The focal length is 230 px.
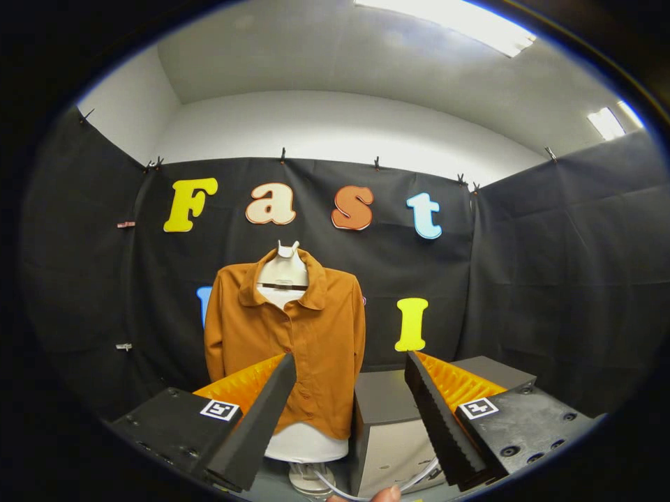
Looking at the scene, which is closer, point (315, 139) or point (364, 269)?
point (364, 269)

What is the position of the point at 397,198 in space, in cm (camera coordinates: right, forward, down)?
(31.4, 110.7, -31.1)

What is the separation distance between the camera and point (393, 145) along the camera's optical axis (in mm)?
1255

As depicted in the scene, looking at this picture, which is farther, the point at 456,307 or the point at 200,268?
the point at 456,307

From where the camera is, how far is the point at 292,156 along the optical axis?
3.747 ft

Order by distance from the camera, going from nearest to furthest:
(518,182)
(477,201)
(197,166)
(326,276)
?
(326,276)
(518,182)
(197,166)
(477,201)

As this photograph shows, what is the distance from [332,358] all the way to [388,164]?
1.15m

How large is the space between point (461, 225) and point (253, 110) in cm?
161.1

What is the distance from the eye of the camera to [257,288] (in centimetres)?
54.5

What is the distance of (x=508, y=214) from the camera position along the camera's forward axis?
93.2 cm

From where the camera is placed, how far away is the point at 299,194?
1.05m

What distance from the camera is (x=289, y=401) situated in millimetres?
469

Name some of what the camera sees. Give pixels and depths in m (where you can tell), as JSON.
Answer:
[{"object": "person", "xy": [386, 493]}, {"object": "orange-brown shirt", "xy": [285, 341], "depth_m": 0.524}, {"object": "pale mannequin torso", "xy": [284, 275], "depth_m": 0.586}]

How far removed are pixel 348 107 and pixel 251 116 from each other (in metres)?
0.68

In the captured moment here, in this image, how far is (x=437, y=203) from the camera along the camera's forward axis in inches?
44.37

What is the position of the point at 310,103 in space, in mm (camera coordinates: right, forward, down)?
(-199, 1302, -1212)

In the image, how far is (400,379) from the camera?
566 mm

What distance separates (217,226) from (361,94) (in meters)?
1.57
